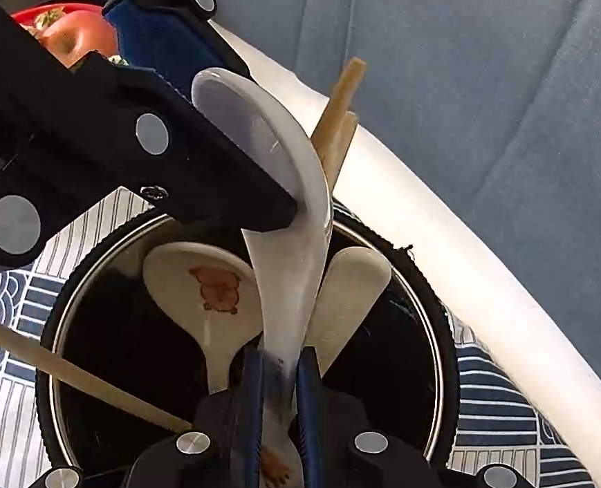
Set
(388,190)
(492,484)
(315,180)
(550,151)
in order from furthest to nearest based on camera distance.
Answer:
(388,190)
(550,151)
(315,180)
(492,484)

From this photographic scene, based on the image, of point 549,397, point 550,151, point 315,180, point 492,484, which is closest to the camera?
point 492,484

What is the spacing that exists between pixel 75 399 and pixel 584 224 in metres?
0.29

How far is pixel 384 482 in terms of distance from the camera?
6.4cm

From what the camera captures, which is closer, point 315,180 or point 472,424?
point 315,180

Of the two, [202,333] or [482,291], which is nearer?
[202,333]

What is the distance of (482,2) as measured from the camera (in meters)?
0.21

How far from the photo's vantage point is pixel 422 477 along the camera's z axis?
65 millimetres

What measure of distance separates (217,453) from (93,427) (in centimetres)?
4.0

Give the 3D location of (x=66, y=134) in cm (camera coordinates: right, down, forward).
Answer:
(-3.0, -1.4, 4.8)

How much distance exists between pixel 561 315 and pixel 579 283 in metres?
0.04

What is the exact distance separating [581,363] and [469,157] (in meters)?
0.19

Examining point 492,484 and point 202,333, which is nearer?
point 492,484

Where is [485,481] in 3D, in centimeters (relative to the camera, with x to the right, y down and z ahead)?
(3.5, 4.3, 6.4)

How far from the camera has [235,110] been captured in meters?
0.09

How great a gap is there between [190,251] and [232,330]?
0.085 ft

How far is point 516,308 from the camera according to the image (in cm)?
30.4

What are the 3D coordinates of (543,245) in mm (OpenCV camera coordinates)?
(176, 0, 273)

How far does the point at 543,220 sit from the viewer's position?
263 mm

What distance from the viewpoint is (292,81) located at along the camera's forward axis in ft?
1.30

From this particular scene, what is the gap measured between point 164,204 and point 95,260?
44 mm

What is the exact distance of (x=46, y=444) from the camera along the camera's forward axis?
78 millimetres

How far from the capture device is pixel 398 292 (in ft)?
0.38
